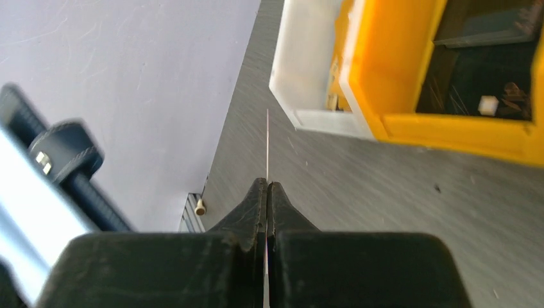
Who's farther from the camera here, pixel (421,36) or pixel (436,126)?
pixel (421,36)

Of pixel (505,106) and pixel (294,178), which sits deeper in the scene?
pixel (294,178)

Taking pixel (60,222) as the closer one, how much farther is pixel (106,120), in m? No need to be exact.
approximately 0.43 meters

